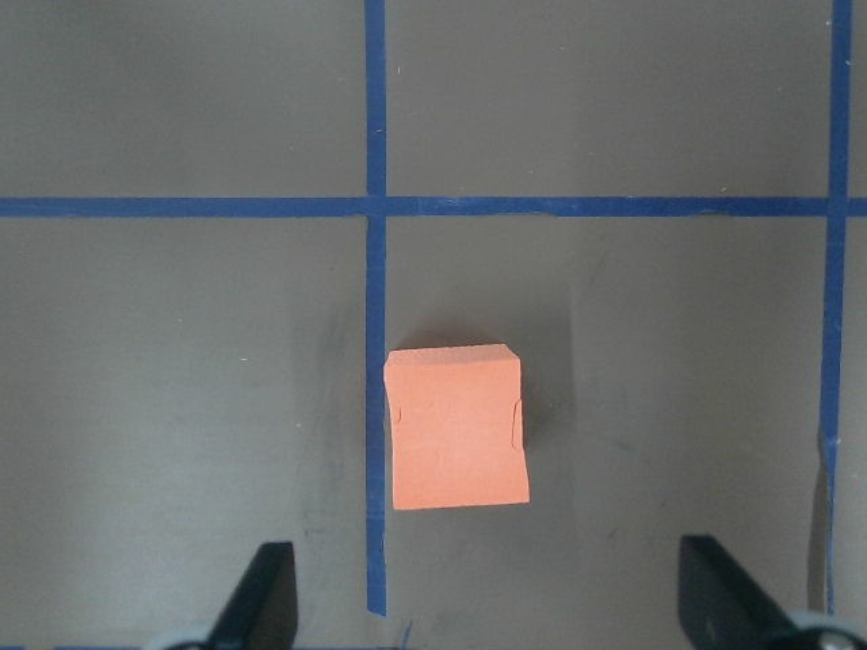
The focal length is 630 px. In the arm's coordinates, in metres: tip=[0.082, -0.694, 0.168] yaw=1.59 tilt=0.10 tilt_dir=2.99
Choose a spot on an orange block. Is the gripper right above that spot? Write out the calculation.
Orange block: at (453, 396)
Where the gripper would land: (462, 461)
Offset right in the picture ≈ -0.003 m
Offset up in the picture ≈ 0.028 m
Picture right, in the arm's axes = (cos(yaw), sin(yaw)) = (cos(1.59), sin(1.59)) = (-0.019, 1.000)
Picture up, in the arm's axes = (-sin(yaw), cos(yaw)) = (-1.000, -0.019)
Move = offset right * picture right + offset up * picture up = -0.003 * (-0.019, 1.000) + 0.028 * (-1.000, -0.019) = (-0.028, -0.004) m
Target = tip + move = (0.082, -0.694) + (-0.028, -0.004) = (0.054, -0.698) m
Distance to move = sqrt((-0.028)^2 + (-0.004)^2) = 0.028 m
Lined up (within 0.02 m)? 0.028 >= 0.02, so no
